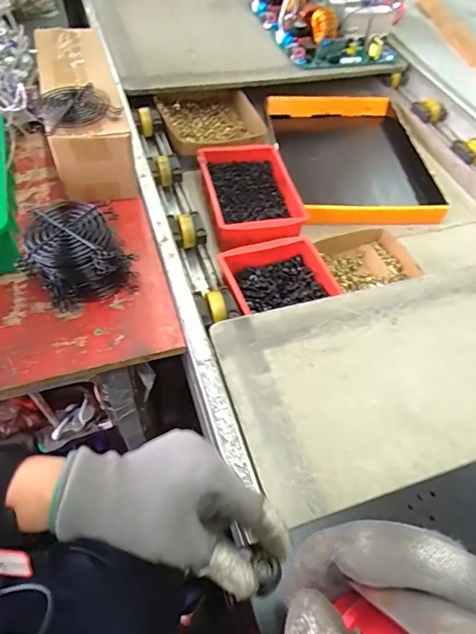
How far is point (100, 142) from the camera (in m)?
0.581
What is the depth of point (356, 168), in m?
0.763
